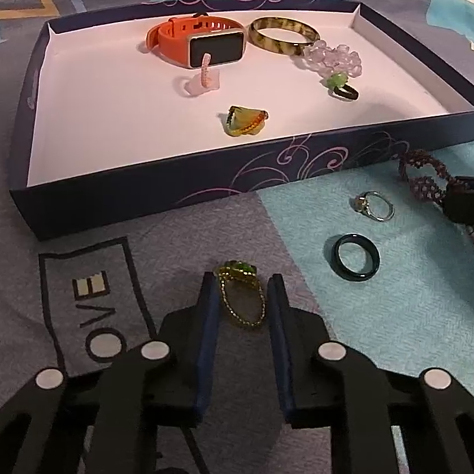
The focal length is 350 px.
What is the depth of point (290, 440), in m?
0.10
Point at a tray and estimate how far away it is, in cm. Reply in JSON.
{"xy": [238, 184], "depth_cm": 15.3}
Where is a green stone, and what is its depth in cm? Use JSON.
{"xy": [239, 294], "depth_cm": 12.9}
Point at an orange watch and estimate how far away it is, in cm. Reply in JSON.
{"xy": [198, 45], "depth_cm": 21.4}
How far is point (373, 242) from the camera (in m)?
0.15
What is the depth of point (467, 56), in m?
0.34
